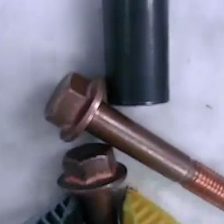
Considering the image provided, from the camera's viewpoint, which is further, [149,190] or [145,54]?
[149,190]

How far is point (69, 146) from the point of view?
4.66 inches

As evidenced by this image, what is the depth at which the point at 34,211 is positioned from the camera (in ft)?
0.39

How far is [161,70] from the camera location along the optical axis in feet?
0.35

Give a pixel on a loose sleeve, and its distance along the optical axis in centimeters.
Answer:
[134, 36], 10.3 centimeters

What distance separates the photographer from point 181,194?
0.13m

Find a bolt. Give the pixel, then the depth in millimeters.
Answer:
[91,168], 107 millimeters

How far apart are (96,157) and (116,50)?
0.03 meters

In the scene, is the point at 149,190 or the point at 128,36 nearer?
the point at 128,36

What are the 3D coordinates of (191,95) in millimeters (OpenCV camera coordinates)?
(26, -5, 123)

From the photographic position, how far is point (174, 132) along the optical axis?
0.12 meters

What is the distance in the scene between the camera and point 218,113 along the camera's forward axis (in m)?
0.13

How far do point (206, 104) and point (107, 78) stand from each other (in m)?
0.04

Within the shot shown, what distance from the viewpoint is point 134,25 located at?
0.10 metres

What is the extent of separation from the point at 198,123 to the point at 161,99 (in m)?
0.02

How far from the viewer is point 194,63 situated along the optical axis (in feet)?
0.40

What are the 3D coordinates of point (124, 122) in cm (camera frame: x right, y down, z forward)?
(0.4, 0.3, 11.0)
